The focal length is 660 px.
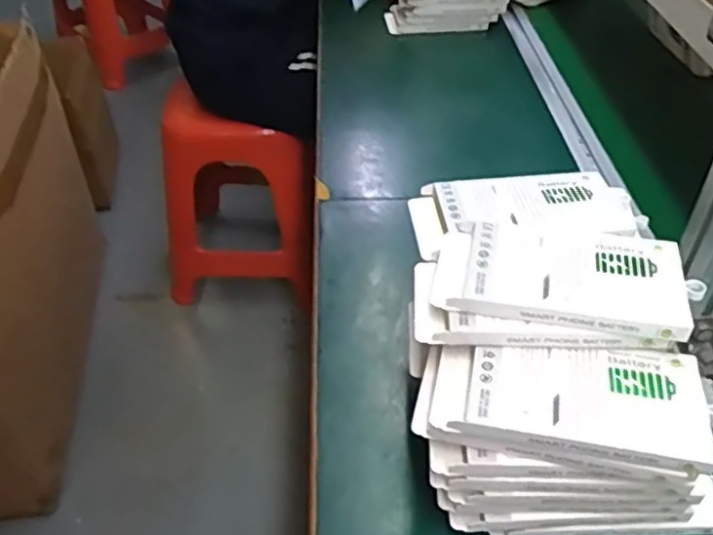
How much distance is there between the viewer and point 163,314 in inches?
61.82

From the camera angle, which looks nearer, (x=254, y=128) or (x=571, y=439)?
(x=571, y=439)

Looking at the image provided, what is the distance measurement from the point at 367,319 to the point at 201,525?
903 millimetres

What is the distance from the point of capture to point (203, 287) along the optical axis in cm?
153.2

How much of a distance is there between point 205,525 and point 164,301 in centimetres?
52.7

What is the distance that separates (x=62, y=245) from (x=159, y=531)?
56.7cm

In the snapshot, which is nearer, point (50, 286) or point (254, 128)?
point (50, 286)

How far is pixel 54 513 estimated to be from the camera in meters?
1.188

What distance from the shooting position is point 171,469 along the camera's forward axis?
1282 mm

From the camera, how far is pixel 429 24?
38.08 inches

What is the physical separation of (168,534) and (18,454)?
0.324 m

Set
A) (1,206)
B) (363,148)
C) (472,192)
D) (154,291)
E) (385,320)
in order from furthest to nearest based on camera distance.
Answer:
(154,291), (363,148), (1,206), (385,320), (472,192)

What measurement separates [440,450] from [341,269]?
0.856 ft

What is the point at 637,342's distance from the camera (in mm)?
393

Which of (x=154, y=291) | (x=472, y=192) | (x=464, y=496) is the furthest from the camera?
(x=154, y=291)

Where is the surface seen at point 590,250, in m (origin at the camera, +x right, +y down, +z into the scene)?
(0.152, -0.011, 0.421)

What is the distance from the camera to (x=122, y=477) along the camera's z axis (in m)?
1.246

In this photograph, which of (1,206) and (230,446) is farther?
(230,446)

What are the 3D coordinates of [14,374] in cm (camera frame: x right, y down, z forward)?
(-53.2, 16.7, 104.6)

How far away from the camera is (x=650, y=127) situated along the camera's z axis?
1.227 m

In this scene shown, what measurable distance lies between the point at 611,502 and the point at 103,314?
141.2cm

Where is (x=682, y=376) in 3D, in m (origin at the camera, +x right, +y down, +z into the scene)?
(0.192, 0.064, 0.381)

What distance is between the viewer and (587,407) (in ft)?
1.204
